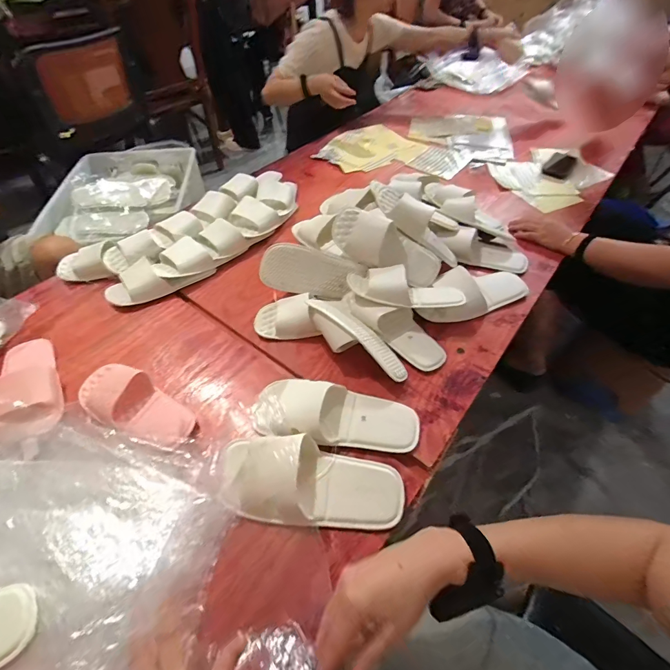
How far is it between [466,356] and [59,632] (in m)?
0.696

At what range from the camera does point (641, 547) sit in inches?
13.55

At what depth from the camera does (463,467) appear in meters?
1.082

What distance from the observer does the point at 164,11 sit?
150.6 cm

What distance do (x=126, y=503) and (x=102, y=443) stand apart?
0.104m

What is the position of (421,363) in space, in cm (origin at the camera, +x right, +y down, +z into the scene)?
(15.9, 5.3, 67.4)

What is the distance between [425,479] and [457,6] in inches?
79.26

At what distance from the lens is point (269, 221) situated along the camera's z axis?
885 millimetres

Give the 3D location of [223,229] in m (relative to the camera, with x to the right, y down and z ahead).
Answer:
(-0.255, -0.241, 0.837)

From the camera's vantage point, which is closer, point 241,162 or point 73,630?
point 73,630

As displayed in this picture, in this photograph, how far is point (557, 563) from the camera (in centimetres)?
36.2

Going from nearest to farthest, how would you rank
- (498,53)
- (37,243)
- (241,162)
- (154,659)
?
(154,659)
(37,243)
(498,53)
(241,162)

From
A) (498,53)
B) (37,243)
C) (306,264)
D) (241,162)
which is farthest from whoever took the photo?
(241,162)

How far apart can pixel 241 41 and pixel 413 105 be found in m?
0.911

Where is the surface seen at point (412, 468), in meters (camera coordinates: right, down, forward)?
(0.120, 0.207, 0.567)

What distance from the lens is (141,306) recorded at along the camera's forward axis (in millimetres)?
772

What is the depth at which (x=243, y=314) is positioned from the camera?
76.6 cm

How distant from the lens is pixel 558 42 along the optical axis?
1.411m

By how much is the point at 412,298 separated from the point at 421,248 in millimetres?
114

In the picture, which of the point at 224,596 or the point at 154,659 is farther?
the point at 224,596

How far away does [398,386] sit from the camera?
654mm

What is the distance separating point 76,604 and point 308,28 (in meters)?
1.382

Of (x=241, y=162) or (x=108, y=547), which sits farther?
(x=241, y=162)
